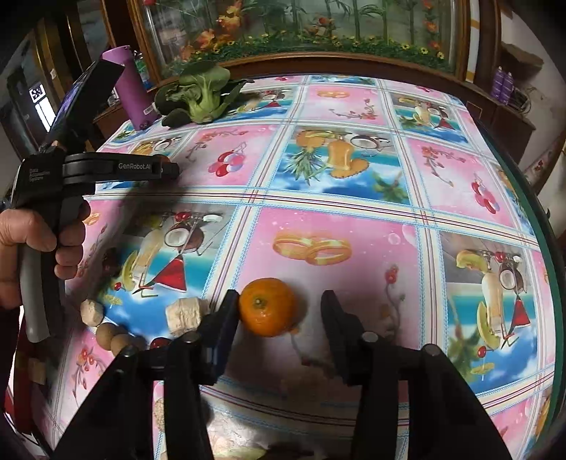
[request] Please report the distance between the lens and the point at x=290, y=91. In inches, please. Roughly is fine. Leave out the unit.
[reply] 12
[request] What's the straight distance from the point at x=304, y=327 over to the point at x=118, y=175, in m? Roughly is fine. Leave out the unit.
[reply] 0.15
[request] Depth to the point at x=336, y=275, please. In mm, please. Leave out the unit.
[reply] 133
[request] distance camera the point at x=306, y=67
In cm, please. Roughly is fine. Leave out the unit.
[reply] 82
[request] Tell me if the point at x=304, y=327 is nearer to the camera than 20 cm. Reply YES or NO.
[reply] YES
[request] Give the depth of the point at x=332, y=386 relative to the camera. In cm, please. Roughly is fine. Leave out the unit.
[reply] 10
